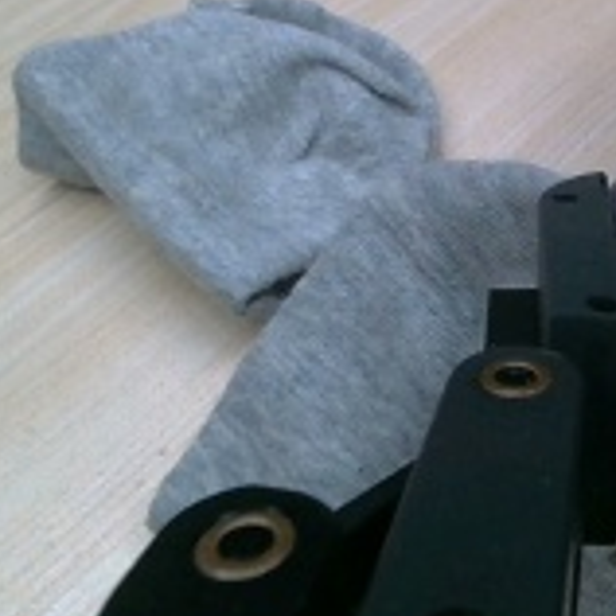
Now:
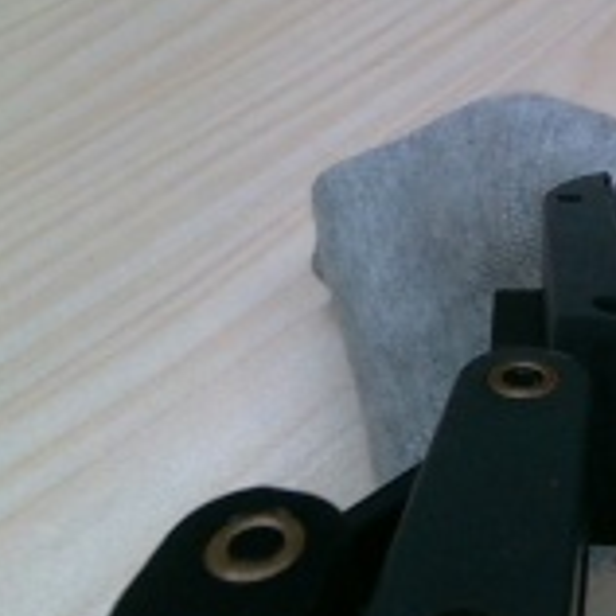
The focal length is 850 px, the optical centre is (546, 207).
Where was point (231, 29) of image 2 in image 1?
out of view
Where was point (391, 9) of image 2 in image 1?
out of view
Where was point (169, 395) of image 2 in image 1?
out of view
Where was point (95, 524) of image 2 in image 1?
out of view
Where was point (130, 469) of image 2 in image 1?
out of view
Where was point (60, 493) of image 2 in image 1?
out of view
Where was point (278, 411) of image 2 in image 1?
out of view
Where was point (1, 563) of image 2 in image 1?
out of view
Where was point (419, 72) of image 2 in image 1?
out of view
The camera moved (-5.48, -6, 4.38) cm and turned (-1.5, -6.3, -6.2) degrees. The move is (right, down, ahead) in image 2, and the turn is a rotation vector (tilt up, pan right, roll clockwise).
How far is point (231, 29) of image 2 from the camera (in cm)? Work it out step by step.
In image 1: out of view, so can't triangulate
Depth ≈ 22.8 cm
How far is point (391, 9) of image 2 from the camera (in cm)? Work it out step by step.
In image 1: out of view, so can't triangulate
Depth ≈ 23.4 cm
